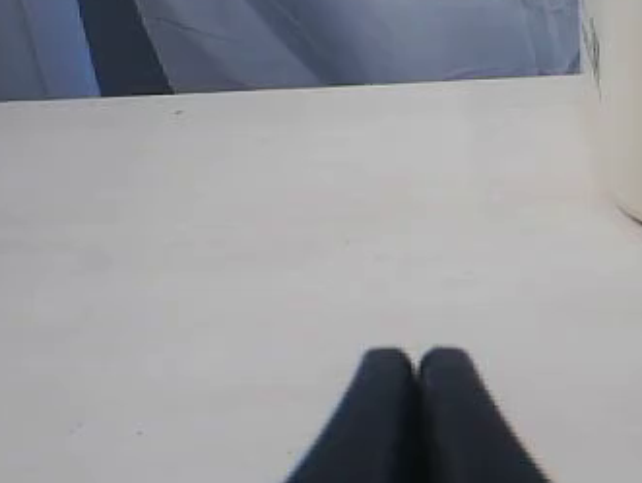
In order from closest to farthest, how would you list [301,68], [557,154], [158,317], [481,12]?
1. [158,317]
2. [557,154]
3. [481,12]
4. [301,68]

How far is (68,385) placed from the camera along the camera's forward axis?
441mm

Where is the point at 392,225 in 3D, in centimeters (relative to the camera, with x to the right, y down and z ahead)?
(3.9, -0.8, 52.5)

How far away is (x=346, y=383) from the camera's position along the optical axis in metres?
0.420

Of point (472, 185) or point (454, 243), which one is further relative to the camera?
point (472, 185)

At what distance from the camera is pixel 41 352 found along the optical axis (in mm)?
464

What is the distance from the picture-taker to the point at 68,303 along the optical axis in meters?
0.495

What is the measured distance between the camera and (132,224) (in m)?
0.556

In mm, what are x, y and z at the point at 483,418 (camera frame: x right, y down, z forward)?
(17, 18, 98)

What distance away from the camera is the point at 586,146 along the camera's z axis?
1.903 feet

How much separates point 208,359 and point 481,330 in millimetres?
125

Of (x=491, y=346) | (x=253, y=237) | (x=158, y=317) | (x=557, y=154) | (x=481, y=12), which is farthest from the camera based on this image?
(x=481, y=12)

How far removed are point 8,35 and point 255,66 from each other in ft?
0.962

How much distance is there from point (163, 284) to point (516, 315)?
7.08 inches

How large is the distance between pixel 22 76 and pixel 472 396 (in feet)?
3.562

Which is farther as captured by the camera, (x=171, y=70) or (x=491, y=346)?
(x=171, y=70)

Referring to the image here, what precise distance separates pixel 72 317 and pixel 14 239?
0.094 meters

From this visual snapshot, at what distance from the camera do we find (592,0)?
18.97 inches

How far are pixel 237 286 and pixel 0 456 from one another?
0.134 meters

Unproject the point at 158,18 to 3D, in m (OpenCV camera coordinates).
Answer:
(-0.165, -0.227, 0.976)

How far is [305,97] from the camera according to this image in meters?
0.685

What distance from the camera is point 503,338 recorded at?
1.422 feet

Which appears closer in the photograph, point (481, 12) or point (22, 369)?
point (22, 369)
